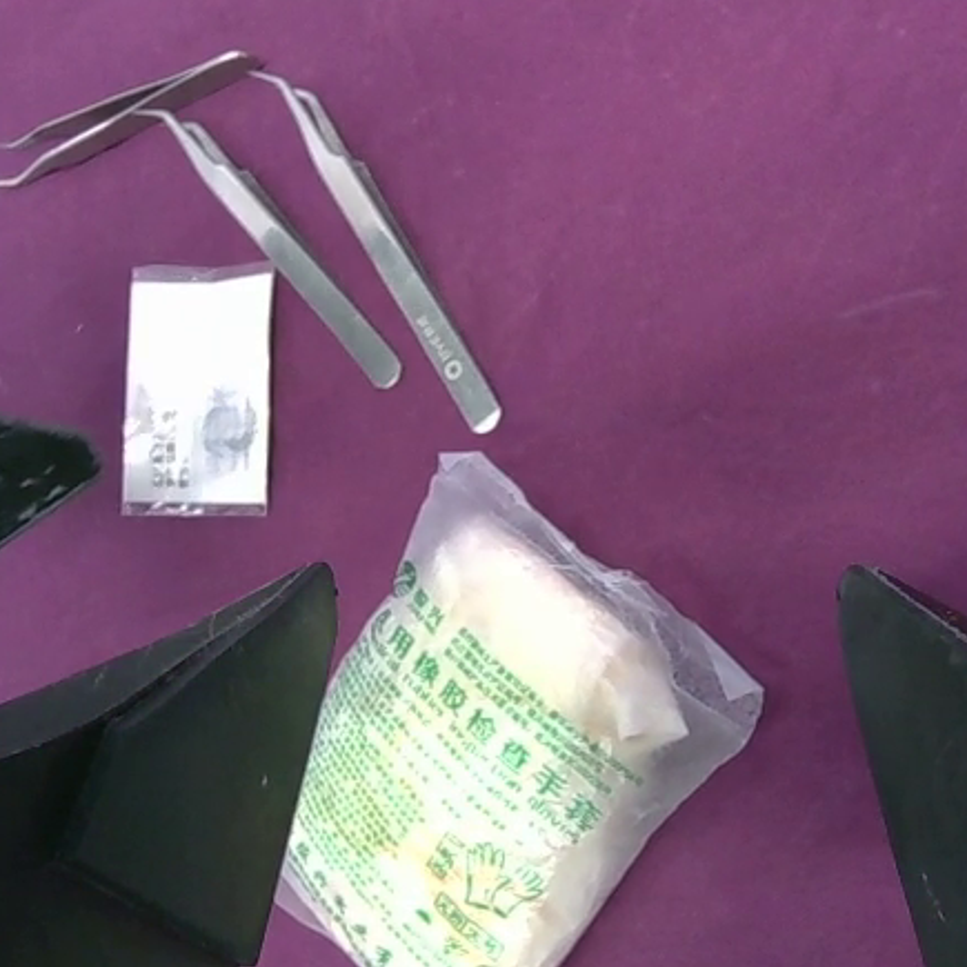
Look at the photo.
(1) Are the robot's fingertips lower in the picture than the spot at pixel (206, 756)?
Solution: No
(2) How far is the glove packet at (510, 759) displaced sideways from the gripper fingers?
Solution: Left by 1.6 centimetres
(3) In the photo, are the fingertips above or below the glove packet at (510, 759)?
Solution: Above
